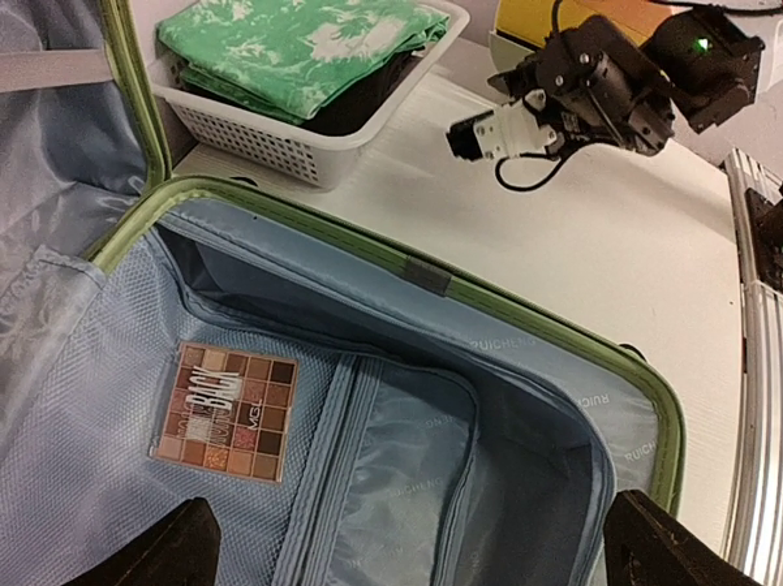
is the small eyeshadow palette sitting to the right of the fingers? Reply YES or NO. NO
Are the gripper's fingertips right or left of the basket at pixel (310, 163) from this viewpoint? right
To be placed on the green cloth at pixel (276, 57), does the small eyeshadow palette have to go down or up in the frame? up
